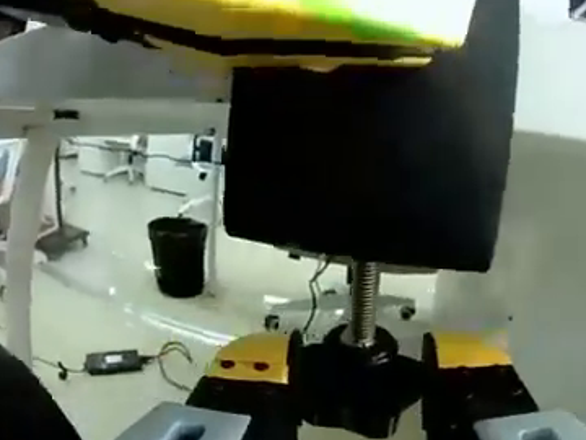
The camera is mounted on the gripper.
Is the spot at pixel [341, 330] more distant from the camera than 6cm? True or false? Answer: true
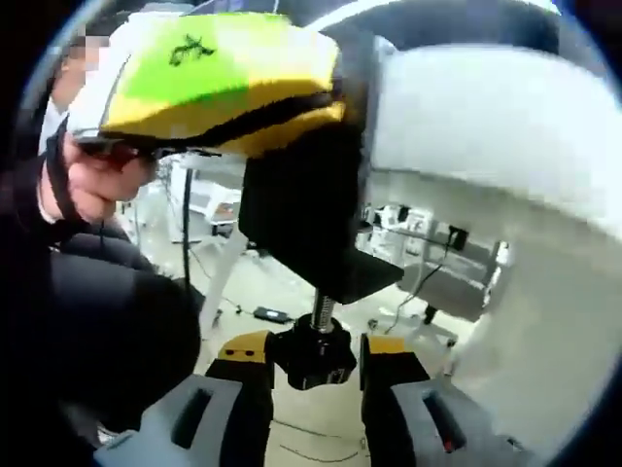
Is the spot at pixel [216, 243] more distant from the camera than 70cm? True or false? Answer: true
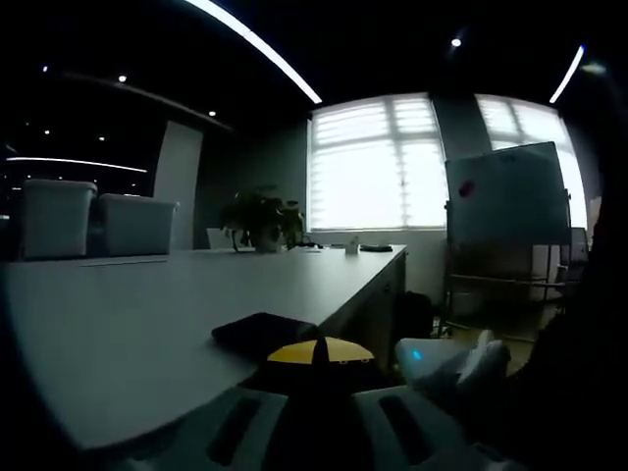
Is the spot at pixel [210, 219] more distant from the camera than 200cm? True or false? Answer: true
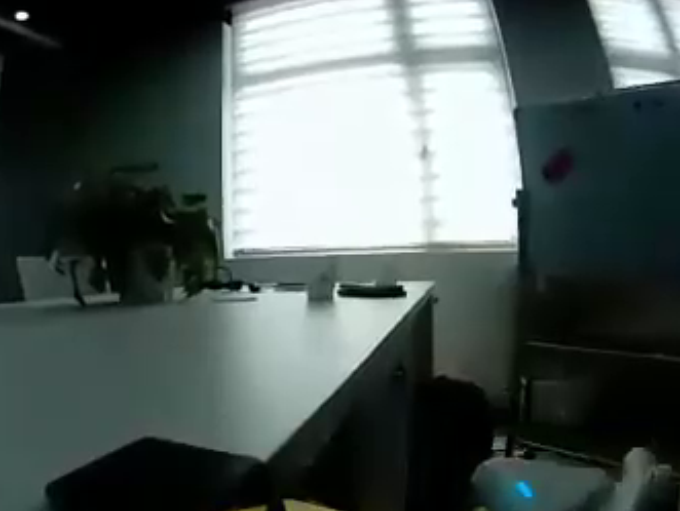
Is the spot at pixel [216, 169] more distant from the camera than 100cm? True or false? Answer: true
